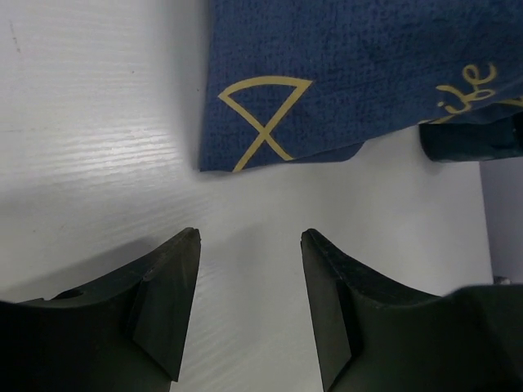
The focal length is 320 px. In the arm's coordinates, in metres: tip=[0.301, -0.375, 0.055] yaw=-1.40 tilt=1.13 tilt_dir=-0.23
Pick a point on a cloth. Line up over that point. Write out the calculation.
Cloth: at (315, 77)
Where the gripper would land: (204, 234)
Offset right in the picture: about 0.018 m
Offset up in the picture: about 0.073 m
Picture right, in the arm's axes = (cos(yaw), sin(yaw)) = (cos(-1.40), sin(-1.40)) = (0.170, -0.985)
Picture up, in the arm's axes = (-sin(yaw), cos(yaw)) = (0.985, 0.170)
Move = offset right * picture right + offset up * picture up = 0.018 * (0.170, -0.985) + 0.073 * (0.985, 0.170) = (0.075, -0.005) m
New position = tip + move = (0.301, -0.375) + (0.075, -0.005) = (0.376, -0.380) m
Length of the move = sqrt(0.075^2 + (-0.005)^2) = 0.075 m
Lined up before the move (within 0.02 m)? 0.075 >= 0.02, so no
